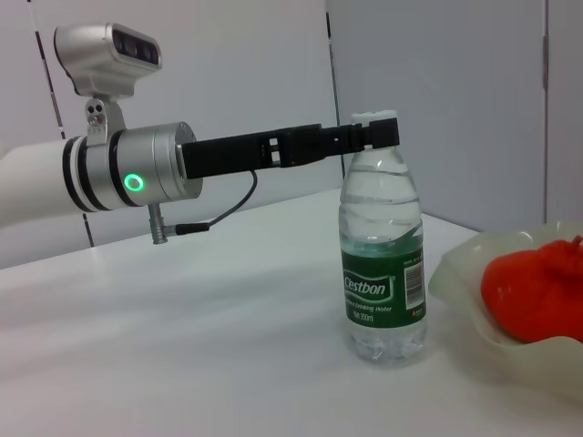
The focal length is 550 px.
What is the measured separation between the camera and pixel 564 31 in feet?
1.579

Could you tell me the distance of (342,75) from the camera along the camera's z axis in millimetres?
847

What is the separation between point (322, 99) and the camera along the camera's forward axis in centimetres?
87.6

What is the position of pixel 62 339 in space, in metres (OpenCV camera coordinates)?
(-0.218, 0.111, 0.516)

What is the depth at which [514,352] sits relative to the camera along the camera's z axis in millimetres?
328

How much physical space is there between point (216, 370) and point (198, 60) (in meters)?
0.502

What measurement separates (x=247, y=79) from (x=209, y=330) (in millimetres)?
449

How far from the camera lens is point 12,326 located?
556 mm

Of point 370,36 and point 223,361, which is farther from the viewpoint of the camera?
point 370,36

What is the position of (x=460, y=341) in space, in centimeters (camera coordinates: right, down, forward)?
(12.5, 9.4, 42.6)

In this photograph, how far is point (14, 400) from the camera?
0.426m

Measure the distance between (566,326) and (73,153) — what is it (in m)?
0.367

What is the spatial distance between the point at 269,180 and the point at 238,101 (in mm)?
133

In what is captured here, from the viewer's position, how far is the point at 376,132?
0.367 meters

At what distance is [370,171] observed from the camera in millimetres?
380

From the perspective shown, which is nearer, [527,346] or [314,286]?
[527,346]

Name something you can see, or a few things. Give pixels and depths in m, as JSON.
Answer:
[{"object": "bottle", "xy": [382, 273], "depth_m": 0.385}]

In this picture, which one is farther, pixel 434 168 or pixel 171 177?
pixel 434 168
